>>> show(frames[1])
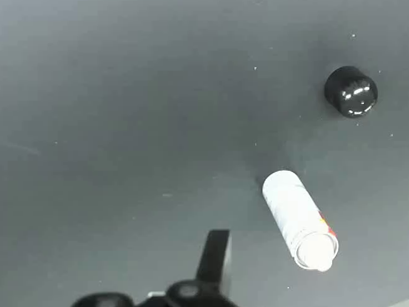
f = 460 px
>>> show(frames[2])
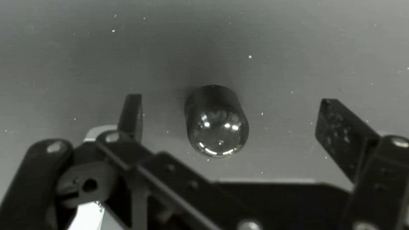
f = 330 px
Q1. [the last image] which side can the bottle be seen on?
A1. left

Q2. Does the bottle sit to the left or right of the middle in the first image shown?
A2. right

